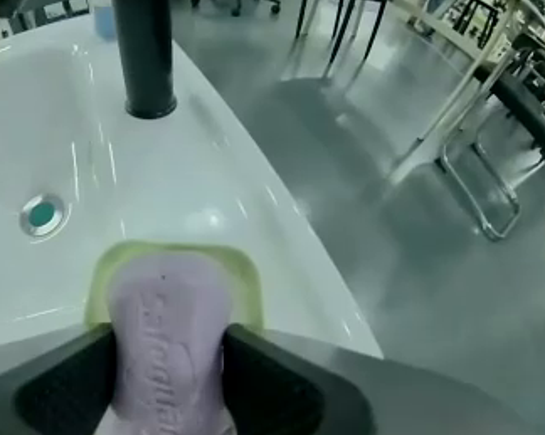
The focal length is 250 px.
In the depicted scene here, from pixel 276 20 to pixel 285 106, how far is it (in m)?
1.078

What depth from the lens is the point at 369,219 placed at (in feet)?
3.009

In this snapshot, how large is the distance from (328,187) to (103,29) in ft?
2.705

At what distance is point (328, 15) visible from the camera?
1965 millimetres

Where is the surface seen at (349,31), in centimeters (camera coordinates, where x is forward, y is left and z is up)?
(182.0, -70.6, 140.6)

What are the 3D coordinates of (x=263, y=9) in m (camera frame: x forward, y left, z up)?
(1.737, -0.061, 1.642)

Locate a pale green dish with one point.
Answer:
(243, 274)

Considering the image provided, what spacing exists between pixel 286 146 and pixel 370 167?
34.5 cm

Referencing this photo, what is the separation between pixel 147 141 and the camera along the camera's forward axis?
6.78 inches

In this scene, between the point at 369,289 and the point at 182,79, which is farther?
the point at 369,289

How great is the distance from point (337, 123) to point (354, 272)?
655 mm

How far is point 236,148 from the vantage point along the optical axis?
0.609 feet

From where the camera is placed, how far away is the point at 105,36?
9.03 inches

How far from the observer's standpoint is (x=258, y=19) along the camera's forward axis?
1594 mm

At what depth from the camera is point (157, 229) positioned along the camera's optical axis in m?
0.146

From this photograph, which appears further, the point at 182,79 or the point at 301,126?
the point at 301,126

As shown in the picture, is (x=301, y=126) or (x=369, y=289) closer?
(x=369, y=289)

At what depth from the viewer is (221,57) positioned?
1.206 metres
